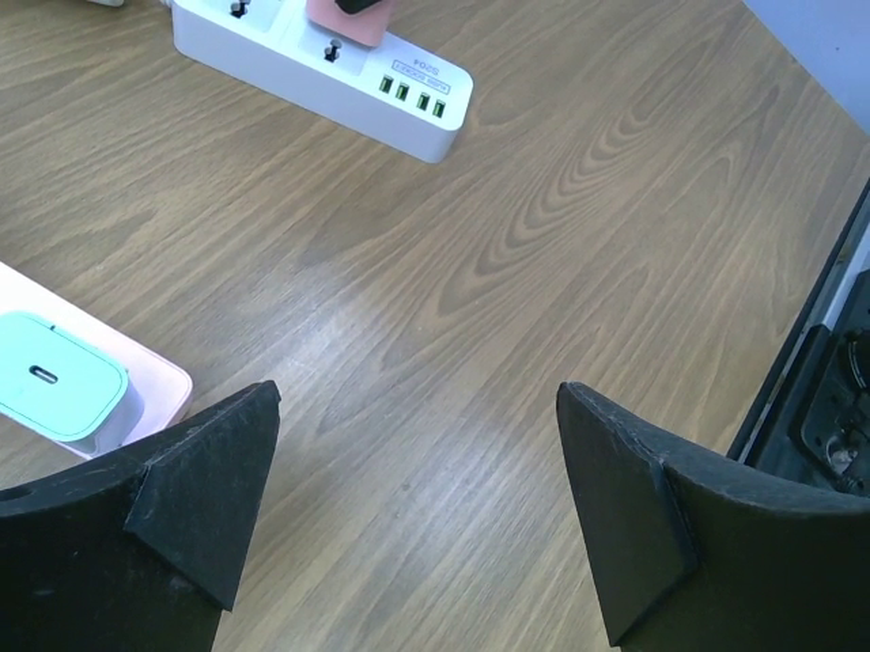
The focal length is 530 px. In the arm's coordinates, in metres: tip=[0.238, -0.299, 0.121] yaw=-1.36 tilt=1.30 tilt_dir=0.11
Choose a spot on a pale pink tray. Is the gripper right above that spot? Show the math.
Pale pink tray: at (157, 394)
Going straight down, the gripper lands at: (347, 455)
Error right in the picture ~ -0.079 m
Error up in the picture ~ 0.014 m
Picture right, in the arm's axes = (cos(yaw), sin(yaw)) = (cos(-1.36), sin(-1.36)) = (0.209, -0.978)
Picture up, in the arm's axes = (-sin(yaw), cos(yaw)) = (0.978, 0.209)
Move = error right * picture right + error up * picture up = -0.079 * (0.209, -0.978) + 0.014 * (0.978, 0.209) = (-0.003, 0.080) m
Target = tip + move = (0.238, -0.299) + (-0.003, 0.080) = (0.235, -0.219) m
Distance to move = sqrt((-0.003)**2 + 0.080**2) = 0.080 m
Lined up (within 0.02 m)? 0.080 >= 0.02, so no
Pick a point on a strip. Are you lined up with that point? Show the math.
Strip: at (272, 61)
Going straight down, the gripper lands at: (347, 455)
Error right in the picture ~ -0.057 m
Error up in the picture ~ 0.193 m
Picture right, in the arm's axes = (cos(yaw), sin(yaw)) = (cos(-1.36), sin(-1.36)) = (0.209, -0.978)
Picture up, in the arm's axes = (-sin(yaw), cos(yaw)) = (0.978, 0.209)
Move = error right * picture right + error up * picture up = -0.057 * (0.209, -0.978) + 0.193 * (0.978, 0.209) = (0.177, 0.096) m
Target = tip + move = (0.238, -0.299) + (0.177, 0.096) = (0.415, -0.203) m
Distance to move = sqrt(0.177**2 + 0.096**2) = 0.201 m
Lined up (within 0.02 m)? 0.201 >= 0.02, so no
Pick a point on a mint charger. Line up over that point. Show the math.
Mint charger: at (55, 372)
Going straight down, the gripper lands at: (347, 455)
Error right in the picture ~ -0.100 m
Error up in the picture ~ 0.007 m
Picture right, in the arm's axes = (cos(yaw), sin(yaw)) = (cos(-1.36), sin(-1.36)) = (0.209, -0.978)
Picture up, in the arm's axes = (-sin(yaw), cos(yaw)) = (0.978, 0.209)
Move = error right * picture right + error up * picture up = -0.100 * (0.209, -0.978) + 0.007 * (0.978, 0.209) = (-0.014, 0.099) m
Target = tip + move = (0.238, -0.299) + (-0.014, 0.099) = (0.224, -0.200) m
Distance to move = sqrt((-0.014)**2 + 0.099**2) = 0.100 m
Lined up before the move (within 0.02 m)? 0.100 >= 0.02, so no
